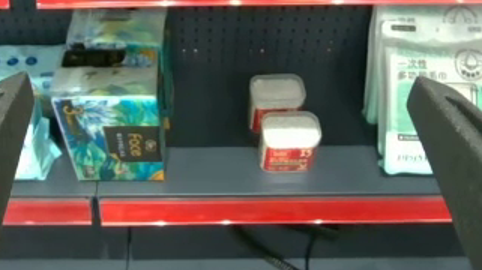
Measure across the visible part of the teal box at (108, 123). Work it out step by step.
Actual size ~ 12.8 cm
Edge pixels: (59, 123), (159, 123)
Apparent size = 159 - 59 = 100 px
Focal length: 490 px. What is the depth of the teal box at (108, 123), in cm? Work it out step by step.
Distance = focal length * actual size / apparent size = 490 * 12.8 / 100 = 62.7 cm
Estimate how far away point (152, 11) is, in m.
0.716
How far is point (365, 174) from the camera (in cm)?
73.6
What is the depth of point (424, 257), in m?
1.032
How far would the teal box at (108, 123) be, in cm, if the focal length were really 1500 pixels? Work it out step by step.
Distance = focal length * actual size / apparent size = 1500 * 12.8 / 100 = 192.0 cm
